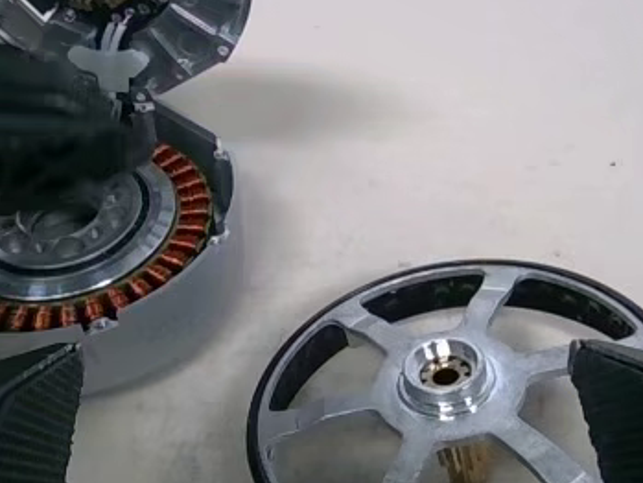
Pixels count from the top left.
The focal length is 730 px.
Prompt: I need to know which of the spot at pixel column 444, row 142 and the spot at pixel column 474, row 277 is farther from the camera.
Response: spot at pixel column 444, row 142

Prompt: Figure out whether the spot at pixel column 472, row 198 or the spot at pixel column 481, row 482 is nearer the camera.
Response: spot at pixel column 481, row 482

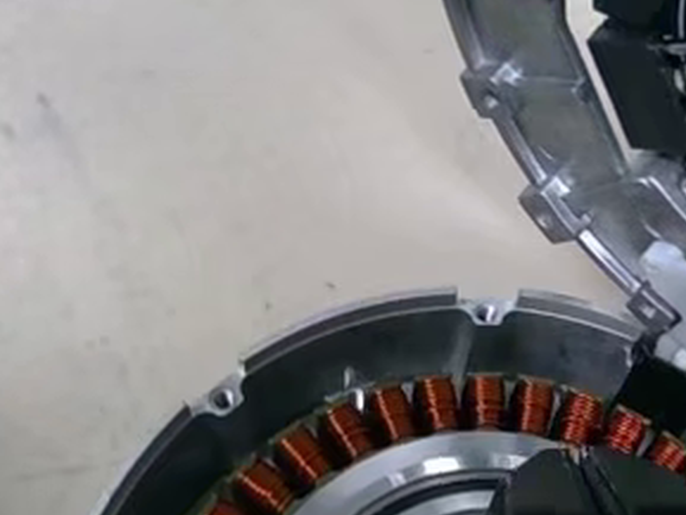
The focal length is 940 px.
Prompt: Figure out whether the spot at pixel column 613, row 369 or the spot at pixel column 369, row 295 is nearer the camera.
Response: spot at pixel column 613, row 369

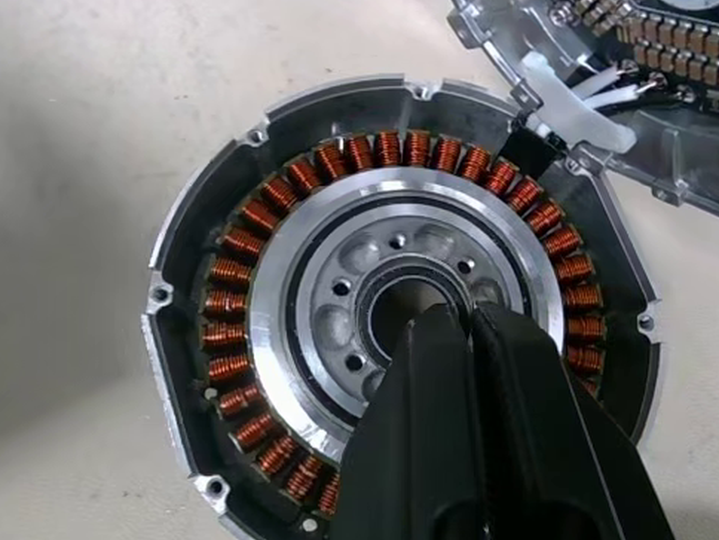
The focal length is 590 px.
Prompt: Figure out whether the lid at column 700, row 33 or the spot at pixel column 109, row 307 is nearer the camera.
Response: lid at column 700, row 33

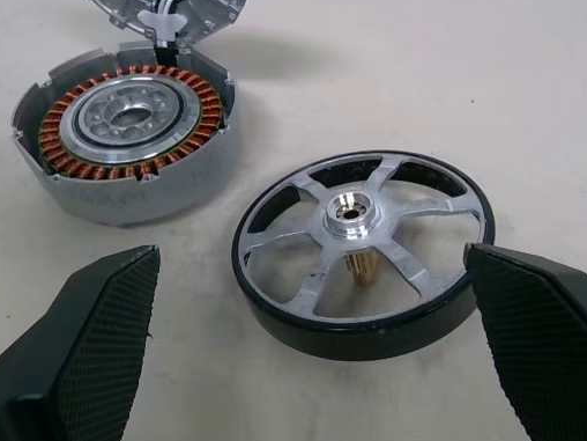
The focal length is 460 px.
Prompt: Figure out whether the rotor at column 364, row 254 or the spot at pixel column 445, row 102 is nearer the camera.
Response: rotor at column 364, row 254

